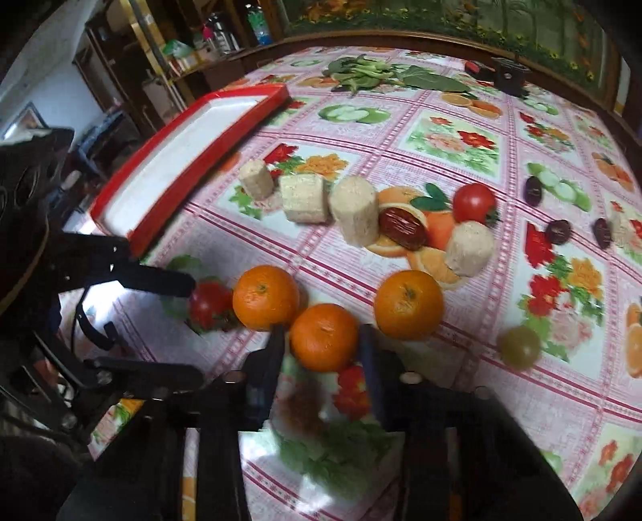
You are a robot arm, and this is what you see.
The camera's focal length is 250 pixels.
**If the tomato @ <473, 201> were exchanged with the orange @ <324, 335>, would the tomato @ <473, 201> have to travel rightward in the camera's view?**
no

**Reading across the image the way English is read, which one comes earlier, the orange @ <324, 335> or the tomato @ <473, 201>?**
the orange

